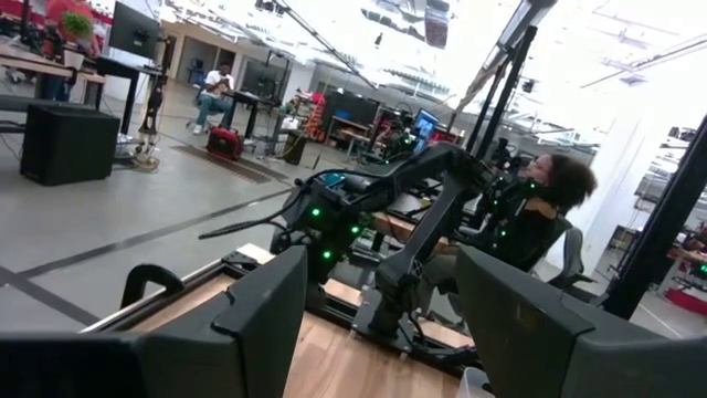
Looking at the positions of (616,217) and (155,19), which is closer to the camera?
(155,19)

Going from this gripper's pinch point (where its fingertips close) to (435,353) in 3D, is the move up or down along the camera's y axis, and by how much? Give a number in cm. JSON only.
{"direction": "down", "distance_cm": 28.2}

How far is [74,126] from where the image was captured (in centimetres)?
271.4

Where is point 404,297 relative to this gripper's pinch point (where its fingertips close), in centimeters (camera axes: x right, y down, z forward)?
(8.5, 16.8, 58.7)

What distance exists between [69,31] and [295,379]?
159.29 inches

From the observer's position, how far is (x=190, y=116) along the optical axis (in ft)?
18.28

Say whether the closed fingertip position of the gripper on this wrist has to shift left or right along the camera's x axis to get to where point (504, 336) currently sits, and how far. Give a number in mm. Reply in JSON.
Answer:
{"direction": "right", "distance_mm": 23}

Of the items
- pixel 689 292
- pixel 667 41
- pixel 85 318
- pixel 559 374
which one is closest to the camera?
pixel 559 374

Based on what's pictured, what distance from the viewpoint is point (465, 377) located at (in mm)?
587

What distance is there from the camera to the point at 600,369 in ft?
0.17

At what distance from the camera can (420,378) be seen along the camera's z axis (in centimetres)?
66.1

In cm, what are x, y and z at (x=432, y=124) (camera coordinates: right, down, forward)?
(70.4, -71.0, 328.1)

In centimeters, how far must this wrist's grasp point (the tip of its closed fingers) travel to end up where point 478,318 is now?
3.0

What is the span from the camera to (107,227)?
8.051 ft

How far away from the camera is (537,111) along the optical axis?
485.9 centimetres

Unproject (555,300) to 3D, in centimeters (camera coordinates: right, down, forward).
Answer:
(4.0, 2.0, 7.1)

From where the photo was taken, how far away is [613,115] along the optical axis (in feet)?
14.90

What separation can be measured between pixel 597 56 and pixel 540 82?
663mm

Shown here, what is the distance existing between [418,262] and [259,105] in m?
5.26

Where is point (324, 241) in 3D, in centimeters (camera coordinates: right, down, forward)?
(-4.7, 5.9, 53.1)

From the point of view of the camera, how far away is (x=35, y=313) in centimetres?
156.4

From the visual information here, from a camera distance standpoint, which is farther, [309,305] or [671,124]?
[671,124]

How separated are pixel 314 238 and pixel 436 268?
0.28 meters

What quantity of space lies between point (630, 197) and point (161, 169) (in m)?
5.54

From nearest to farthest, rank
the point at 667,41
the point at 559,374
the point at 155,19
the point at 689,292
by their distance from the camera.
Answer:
1. the point at 559,374
2. the point at 155,19
3. the point at 667,41
4. the point at 689,292

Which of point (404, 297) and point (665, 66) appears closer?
point (404, 297)

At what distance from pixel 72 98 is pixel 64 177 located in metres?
1.08
